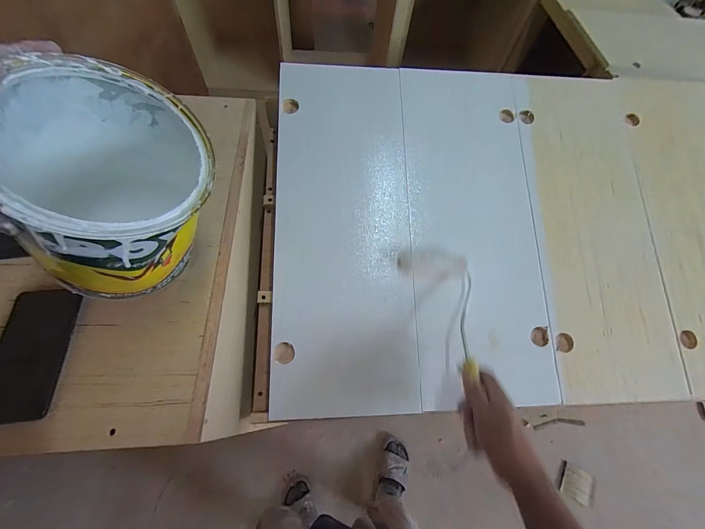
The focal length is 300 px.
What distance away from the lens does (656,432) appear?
1.32 metres

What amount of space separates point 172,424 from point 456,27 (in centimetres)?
208.3

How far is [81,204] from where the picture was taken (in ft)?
1.10

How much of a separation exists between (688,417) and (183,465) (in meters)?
2.18

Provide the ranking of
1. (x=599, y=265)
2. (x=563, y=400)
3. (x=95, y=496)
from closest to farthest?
1. (x=563, y=400)
2. (x=599, y=265)
3. (x=95, y=496)

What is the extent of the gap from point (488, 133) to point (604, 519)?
1.56m

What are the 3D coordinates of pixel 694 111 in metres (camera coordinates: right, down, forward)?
(0.747, -0.334, 0.645)

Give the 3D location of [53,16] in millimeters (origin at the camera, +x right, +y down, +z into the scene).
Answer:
(-794, -658, 786)

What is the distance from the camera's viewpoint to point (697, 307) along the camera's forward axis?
0.56 meters

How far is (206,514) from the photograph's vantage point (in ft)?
3.56

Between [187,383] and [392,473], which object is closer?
[187,383]

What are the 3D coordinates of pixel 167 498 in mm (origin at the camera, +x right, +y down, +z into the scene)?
(-672, 850, 1073)

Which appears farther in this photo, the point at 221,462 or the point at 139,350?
the point at 221,462

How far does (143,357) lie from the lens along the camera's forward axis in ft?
1.18

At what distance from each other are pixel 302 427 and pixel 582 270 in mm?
1099

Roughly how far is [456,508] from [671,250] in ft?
3.59

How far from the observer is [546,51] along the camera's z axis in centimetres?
159.9

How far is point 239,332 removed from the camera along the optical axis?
0.49m

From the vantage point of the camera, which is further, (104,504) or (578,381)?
(104,504)

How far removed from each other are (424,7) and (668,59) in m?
1.06

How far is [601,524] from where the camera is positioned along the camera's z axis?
115.4 cm

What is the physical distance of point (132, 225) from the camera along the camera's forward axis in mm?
232

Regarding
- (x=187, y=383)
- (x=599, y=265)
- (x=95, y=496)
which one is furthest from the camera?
(x=95, y=496)
